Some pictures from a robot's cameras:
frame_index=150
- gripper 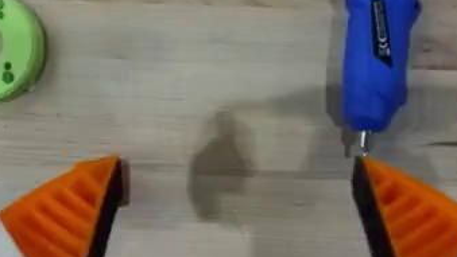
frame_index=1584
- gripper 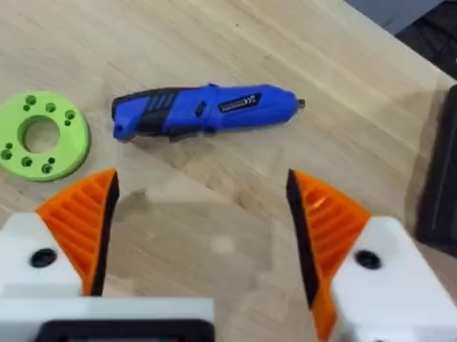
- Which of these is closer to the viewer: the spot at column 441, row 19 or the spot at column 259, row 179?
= spot at column 259, row 179
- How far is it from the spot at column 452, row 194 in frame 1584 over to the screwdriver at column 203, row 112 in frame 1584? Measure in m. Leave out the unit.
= 0.312
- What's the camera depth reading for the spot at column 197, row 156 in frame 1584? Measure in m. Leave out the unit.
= 0.391
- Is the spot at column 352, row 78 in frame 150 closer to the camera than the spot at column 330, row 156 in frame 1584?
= Yes.
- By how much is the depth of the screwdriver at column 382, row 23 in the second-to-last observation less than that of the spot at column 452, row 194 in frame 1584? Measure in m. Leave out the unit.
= 0.076
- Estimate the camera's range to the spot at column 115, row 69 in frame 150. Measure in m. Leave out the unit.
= 0.408
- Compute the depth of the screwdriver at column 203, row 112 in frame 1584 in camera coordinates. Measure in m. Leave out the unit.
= 0.357
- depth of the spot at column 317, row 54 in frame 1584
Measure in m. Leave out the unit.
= 0.457
